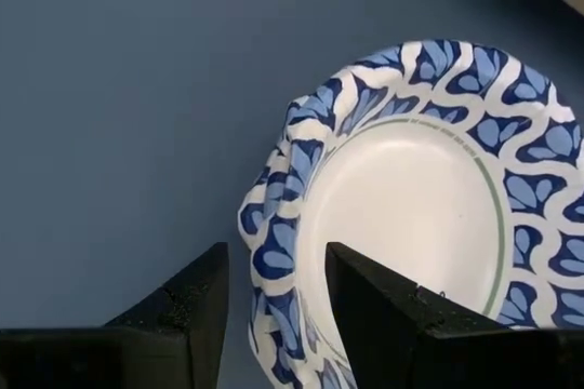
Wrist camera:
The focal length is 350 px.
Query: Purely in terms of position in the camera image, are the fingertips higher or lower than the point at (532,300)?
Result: higher
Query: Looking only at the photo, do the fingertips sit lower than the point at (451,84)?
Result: yes
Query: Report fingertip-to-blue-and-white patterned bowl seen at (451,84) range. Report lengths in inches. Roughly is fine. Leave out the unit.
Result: 4
